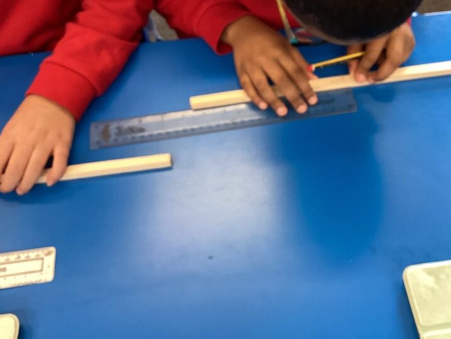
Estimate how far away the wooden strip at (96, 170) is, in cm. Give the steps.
Edge pixels: (40, 176), (171, 160)
Actual size ~ 15.2 cm
Apparent size = sqrt((171 - 40)**2 + (176 - 160)**2) = 132 px
Focal length ~ 460 px
Depth = focal length * actual size / apparent size = 460 * 15.2 / 132 = 53.0 cm
